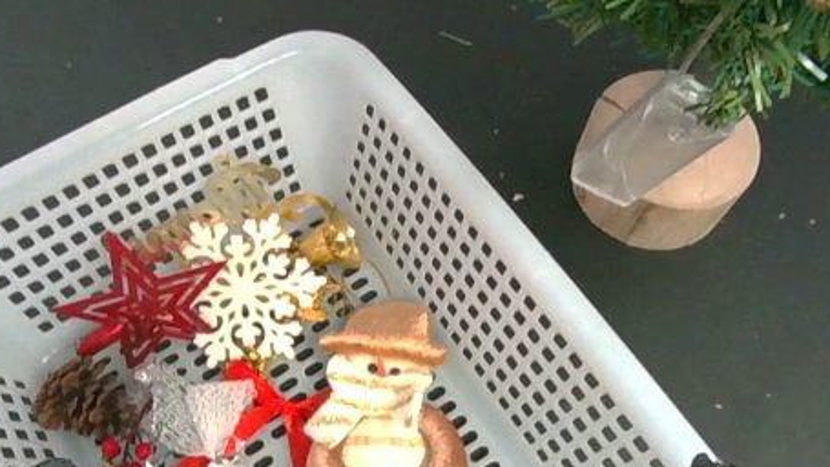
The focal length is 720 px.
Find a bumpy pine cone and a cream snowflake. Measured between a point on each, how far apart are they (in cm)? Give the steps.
Bumpy pine cone: pixel (83, 398), depth ≈ 35.4 cm
Cream snowflake: pixel (252, 301), depth ≈ 38.6 cm
Offset across the image ≈ 9.1 cm
Depth offset = 38.6 - 35.4 = 3.2 cm
Straight-line distance = √(offset across the image² + depth offset²) = √(9.1² + 3.2²) = 9.6 cm
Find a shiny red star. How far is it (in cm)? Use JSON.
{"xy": [143, 311], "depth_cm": 37.1}
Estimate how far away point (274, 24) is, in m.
0.502
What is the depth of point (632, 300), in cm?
41.1
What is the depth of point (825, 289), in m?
0.414
